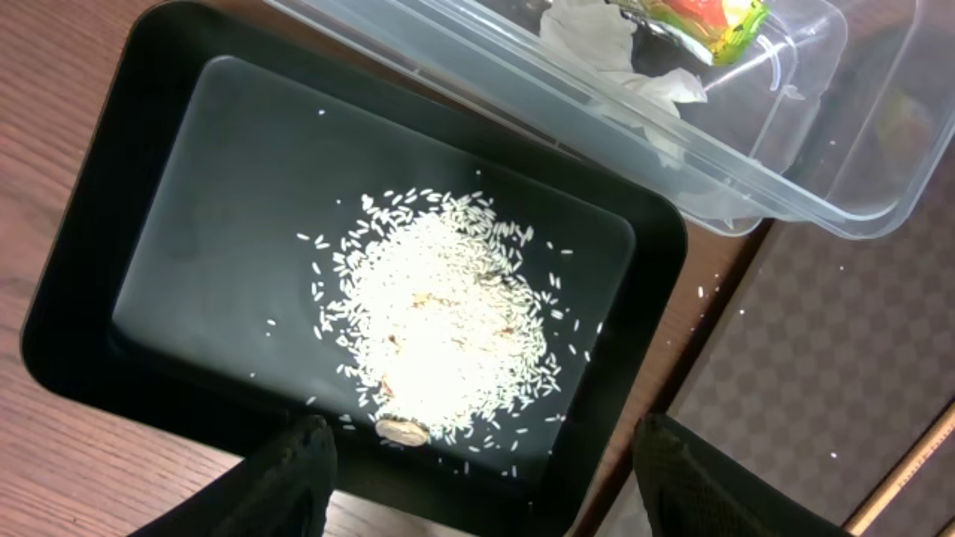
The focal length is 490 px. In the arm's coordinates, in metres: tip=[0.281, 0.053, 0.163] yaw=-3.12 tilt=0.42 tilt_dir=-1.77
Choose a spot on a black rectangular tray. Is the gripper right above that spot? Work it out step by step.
Black rectangular tray: pixel (87, 364)
Spot straight below the gripper: (448, 317)
Gap right in the picture ≈ -0.178 m
Gap up in the picture ≈ -0.021 m
Picture right, in the arm's axes = (cos(yaw), sin(yaw)) = (cos(-3.12), sin(-3.12)) = (-1.000, -0.022)
Picture up, in the arm's axes = (-sin(yaw), cos(yaw)) = (0.022, -1.000)
Move = gap right * picture right + gap up * picture up = -0.178 * (-1.000, -0.022) + (-0.021) * (0.022, -1.000) = (0.178, 0.025) m
Goal = tip + move = (0.281, 0.053) + (0.178, 0.025) = (0.459, 0.078) m
Distance to move = sqrt(0.178^2 + 0.025^2) = 0.180 m
Lined up (within 0.02 m)? 0.180 >= 0.02, so no
